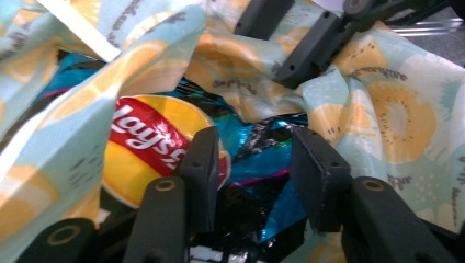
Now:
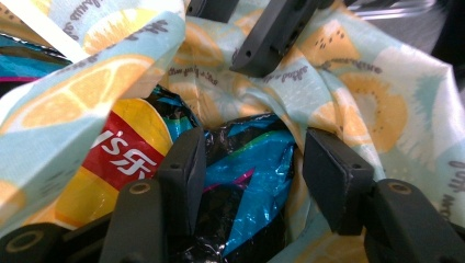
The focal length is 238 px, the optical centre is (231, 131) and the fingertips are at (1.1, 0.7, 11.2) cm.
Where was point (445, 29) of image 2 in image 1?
out of view
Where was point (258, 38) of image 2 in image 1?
[302, 55]
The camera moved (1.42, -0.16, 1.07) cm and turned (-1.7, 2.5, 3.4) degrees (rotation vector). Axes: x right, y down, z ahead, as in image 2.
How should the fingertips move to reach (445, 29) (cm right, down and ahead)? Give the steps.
In image 1: out of view, so can't triangulate
Depth ~ 24.0 cm
Right of the camera ~ 21.8 cm
Down from the camera ~ -10.4 cm
From the fingertips = (right, down, depth) - fingertips = (21.8, -10.4, 24.0) - (1.1, 0.7, 11.2) = (20.7, -11.1, 12.8) cm
Between the fingers? no
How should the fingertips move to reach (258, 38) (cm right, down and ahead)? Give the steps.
In image 1: (302, 55)
Lens distortion: small
Without the rotation = (302, 55) rotated by (1.7, -2.5, -3.4) degrees = (287, 44)
Shift in x = 287 - 258 = 29 px
Pixels from centre = 287 - 231 = 56 px
Depth = (focal length * move right - pixels from centre * move ahead) / shift = (238 * 1.42 - 56 * 1.07) / 29 = (337.96 - 59.92) / 29 = 278.04 / 29 = 9.6 cm
Right of the camera = (x - centre x) * depth / focal length = (258 - 231) * 9.6 / 238 = 1.1 cm
Down from the camera = (y - centre y) * depth / focal length = (38 - 131) * 9.6 / 238 = -3.8 cm
From the fingertips = (right, down, depth) - fingertips = (1.1, -3.8, 9.6) - (1.1, 0.7, 11.2) = (0.0, -4.5, -1.6) cm
Between the fingers? no
